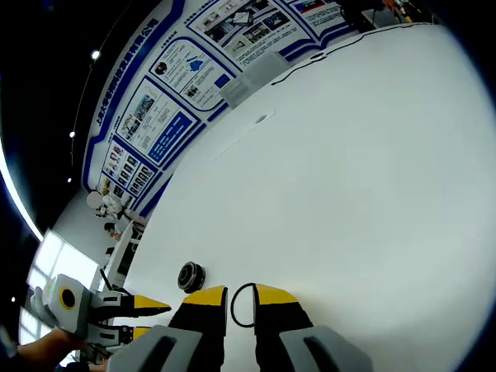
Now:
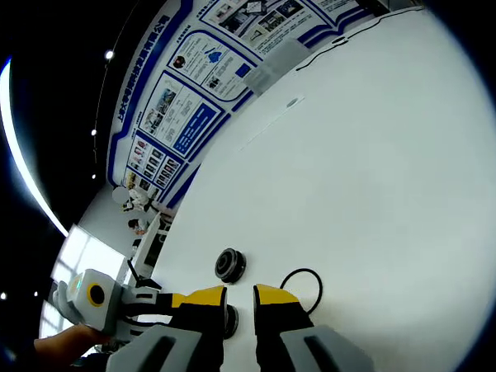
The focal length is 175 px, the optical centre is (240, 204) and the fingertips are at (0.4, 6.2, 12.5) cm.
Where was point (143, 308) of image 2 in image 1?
[110, 310]
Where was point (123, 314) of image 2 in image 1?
[94, 319]
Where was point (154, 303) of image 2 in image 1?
[119, 305]
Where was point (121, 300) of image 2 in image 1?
[91, 304]
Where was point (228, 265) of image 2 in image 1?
[188, 277]
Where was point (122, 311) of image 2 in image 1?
[92, 315]
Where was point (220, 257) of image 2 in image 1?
[182, 270]
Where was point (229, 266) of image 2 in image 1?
[190, 278]
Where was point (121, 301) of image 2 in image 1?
[91, 305]
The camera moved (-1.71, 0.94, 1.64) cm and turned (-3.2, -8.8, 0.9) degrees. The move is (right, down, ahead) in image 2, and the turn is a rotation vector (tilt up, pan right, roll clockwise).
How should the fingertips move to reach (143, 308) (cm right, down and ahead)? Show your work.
Match in image 1: (110, 310)
Lens distortion: too large to triangulate
Depth by eye ~ 16.4 cm
Right of the camera ~ -12.0 cm
Down from the camera ~ 12.9 cm
From the fingertips = (right, down, depth) - fingertips = (-12.0, 12.9, 16.4) - (0.4, 6.2, 12.5) = (-12.4, 6.7, 3.9) cm
Between the fingers? no
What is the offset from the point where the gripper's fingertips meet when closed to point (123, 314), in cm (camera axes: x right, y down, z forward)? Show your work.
Match in image 1: (94, 319)
Lens distortion: too large to triangulate
Depth by eye ~ 15.2 cm
Right of the camera ~ -14.9 cm
Down from the camera ~ 14.1 cm
From the fingertips = (right, down, depth) - fingertips = (-14.9, 14.1, 15.2) - (0.4, 6.2, 12.5) = (-15.3, 7.9, 2.7) cm
Between the fingers? no
